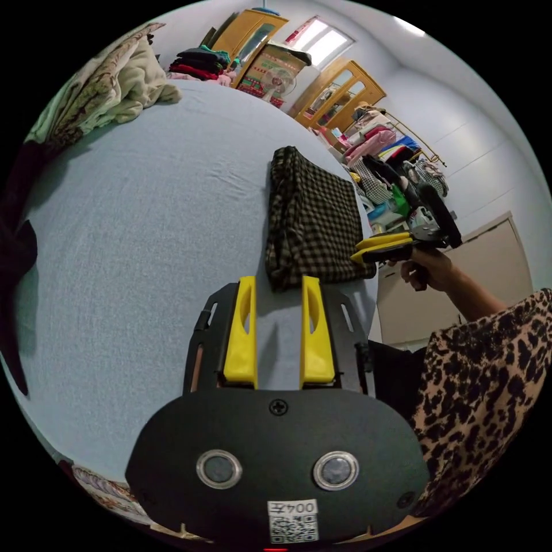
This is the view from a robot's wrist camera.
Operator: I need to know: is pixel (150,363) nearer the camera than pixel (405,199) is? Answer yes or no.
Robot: Yes.
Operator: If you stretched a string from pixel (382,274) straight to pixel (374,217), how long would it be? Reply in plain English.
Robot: 0.973m
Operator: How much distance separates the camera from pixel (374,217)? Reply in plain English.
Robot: I'd estimate 1.708m.
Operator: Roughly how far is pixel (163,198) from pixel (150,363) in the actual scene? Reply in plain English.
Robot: Roughly 0.235m in a straight line.
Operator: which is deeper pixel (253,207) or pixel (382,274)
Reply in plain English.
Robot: It would be pixel (382,274).
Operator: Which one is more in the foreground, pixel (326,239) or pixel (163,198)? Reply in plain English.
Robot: Pixel (163,198) is closest.
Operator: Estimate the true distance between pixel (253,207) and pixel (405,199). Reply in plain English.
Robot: Roughly 2.144m in a straight line.
